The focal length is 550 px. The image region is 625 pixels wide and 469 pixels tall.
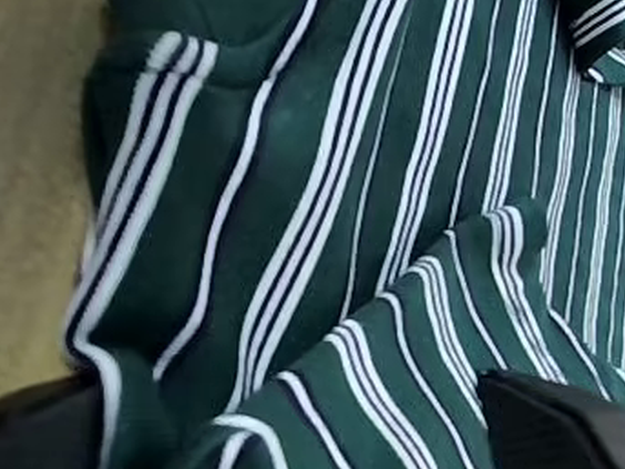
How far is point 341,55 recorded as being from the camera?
155mm

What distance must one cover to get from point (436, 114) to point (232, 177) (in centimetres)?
8.3

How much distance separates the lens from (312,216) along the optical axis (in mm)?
138

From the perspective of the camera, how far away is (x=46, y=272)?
0.339ft

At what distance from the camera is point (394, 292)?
15.5cm

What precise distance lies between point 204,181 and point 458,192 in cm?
9.5

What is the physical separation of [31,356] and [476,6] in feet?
0.59

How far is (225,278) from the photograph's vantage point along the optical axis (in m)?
0.12

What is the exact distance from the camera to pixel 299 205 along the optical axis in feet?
0.45

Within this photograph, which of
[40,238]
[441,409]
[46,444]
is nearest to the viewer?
[46,444]

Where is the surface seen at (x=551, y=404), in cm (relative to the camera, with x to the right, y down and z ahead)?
(3.2, 2.3, 7.6)

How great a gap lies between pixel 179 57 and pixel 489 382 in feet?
0.28

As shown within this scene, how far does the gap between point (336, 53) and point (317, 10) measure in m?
0.01

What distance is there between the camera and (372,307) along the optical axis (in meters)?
0.15

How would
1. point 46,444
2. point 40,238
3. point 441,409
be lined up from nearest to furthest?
point 46,444 < point 40,238 < point 441,409

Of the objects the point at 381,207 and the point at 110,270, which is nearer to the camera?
the point at 110,270

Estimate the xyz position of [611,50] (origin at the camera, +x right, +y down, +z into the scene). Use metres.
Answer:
(0.119, -0.072, 0.256)

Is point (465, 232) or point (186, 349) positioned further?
point (465, 232)

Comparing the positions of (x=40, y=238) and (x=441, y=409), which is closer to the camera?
(x=40, y=238)

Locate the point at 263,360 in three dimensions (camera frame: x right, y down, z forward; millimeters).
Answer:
(-11, 28, 121)

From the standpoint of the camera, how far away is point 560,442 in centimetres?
7.1

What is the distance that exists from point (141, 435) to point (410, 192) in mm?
109

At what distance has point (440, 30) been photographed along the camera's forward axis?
189 mm
